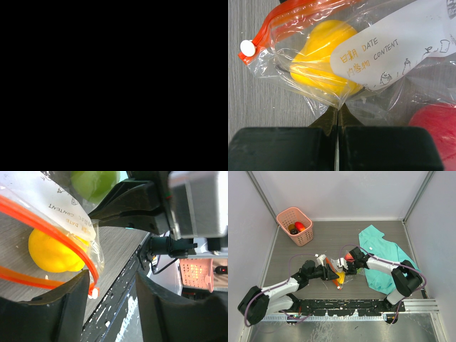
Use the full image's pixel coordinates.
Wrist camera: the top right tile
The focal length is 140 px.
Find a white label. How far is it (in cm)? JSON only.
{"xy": [388, 53], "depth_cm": 10.1}
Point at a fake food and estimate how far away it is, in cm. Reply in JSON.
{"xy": [322, 53], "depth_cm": 12.4}
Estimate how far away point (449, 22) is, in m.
0.10
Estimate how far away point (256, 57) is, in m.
0.14
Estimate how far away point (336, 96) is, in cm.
14.4
